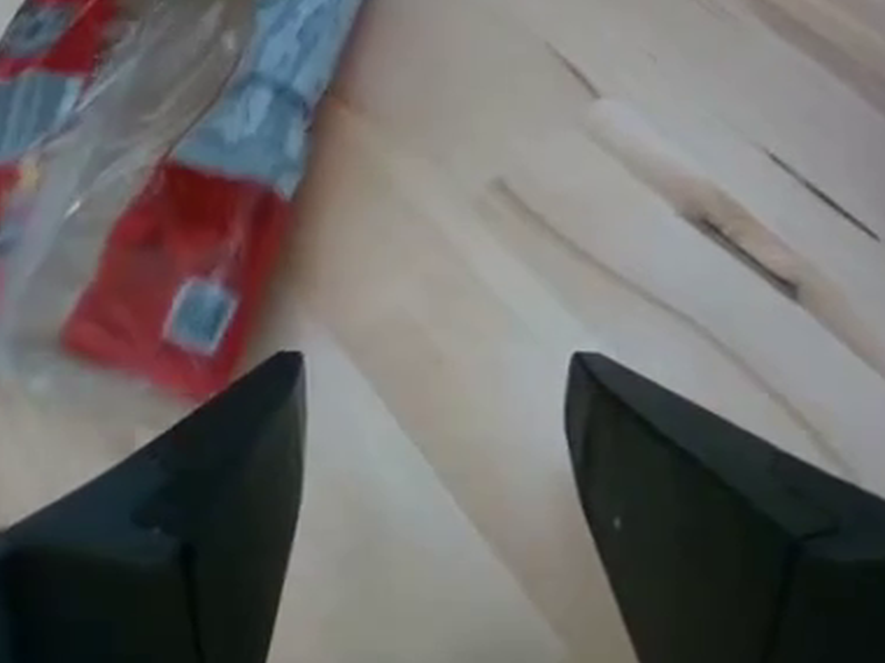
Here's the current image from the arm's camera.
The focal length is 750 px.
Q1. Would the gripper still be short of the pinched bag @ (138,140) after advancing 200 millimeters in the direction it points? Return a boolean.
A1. False

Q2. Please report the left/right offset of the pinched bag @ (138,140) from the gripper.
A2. Left by 0.068 meters

